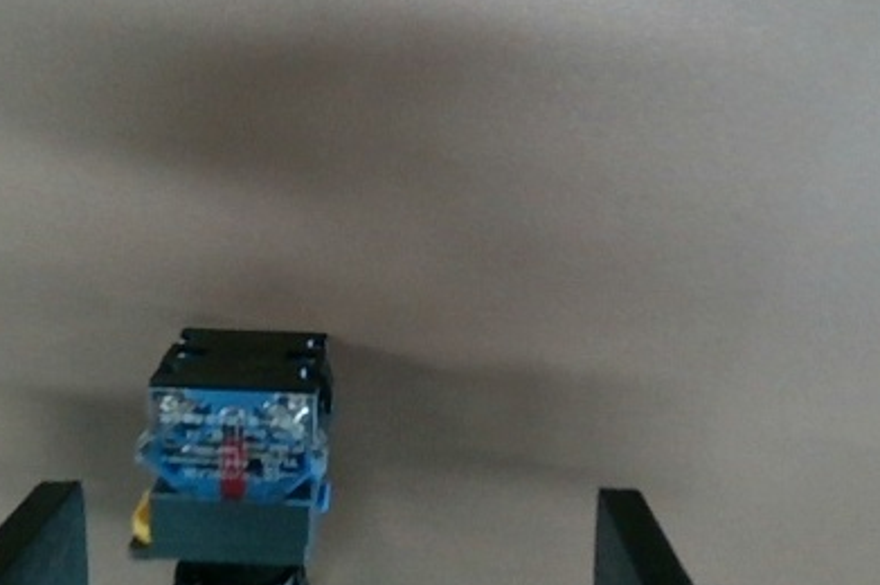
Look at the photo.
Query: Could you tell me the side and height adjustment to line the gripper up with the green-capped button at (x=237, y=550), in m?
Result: Left by 0.022 m, down by 0.011 m.
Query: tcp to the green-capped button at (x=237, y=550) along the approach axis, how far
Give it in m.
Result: 0.005 m.
